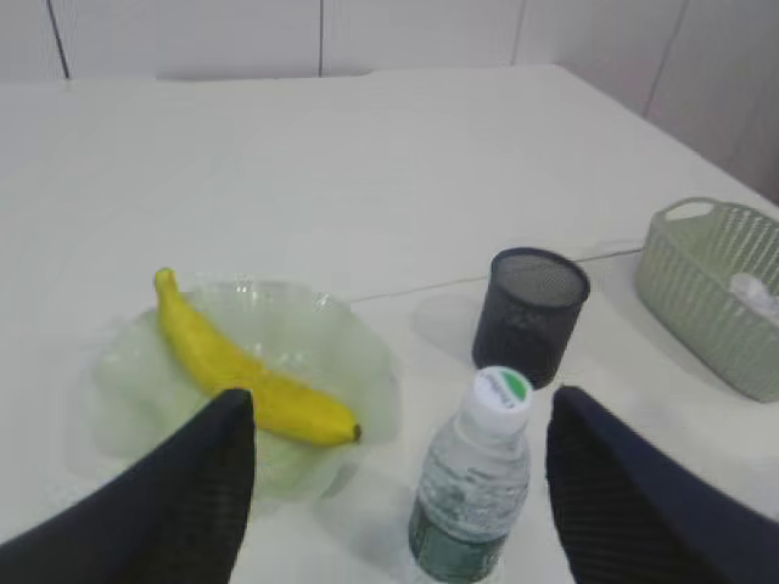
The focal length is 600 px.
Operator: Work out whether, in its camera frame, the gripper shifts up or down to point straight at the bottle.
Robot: down
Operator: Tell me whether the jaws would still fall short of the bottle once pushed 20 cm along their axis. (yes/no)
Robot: no
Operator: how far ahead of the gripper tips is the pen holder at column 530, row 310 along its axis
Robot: about 33.5 cm
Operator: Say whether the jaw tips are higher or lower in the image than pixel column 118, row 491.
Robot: higher
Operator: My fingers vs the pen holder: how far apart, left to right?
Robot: right 10.6 cm
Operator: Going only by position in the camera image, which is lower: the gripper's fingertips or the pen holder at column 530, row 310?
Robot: the gripper's fingertips
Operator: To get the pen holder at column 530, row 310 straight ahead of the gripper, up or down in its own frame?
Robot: down
